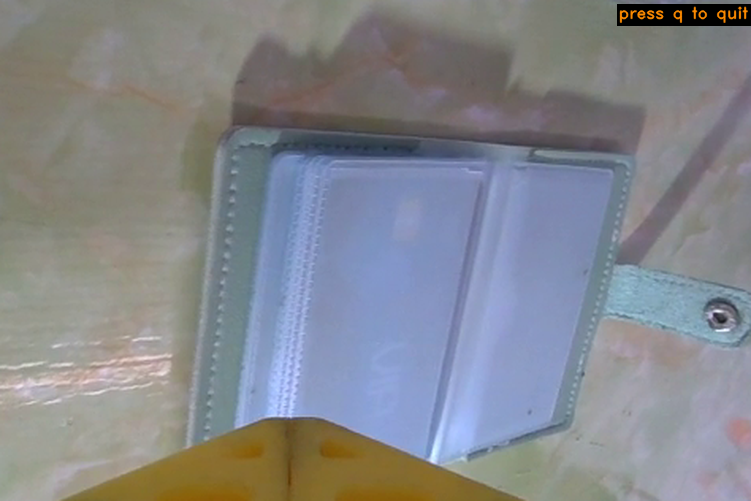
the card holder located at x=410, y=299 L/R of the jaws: right
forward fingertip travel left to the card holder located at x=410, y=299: 60 mm
